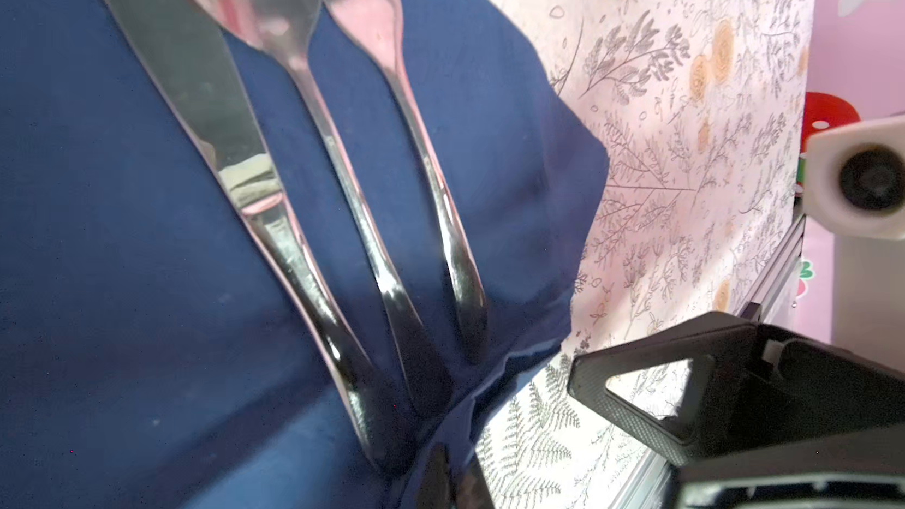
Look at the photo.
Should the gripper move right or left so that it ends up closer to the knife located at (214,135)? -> left
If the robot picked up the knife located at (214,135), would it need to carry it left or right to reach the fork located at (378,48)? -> right
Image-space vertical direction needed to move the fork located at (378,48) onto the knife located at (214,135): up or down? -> down
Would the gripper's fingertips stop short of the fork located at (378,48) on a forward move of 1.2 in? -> yes
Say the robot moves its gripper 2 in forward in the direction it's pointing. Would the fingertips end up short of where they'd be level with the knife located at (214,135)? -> no
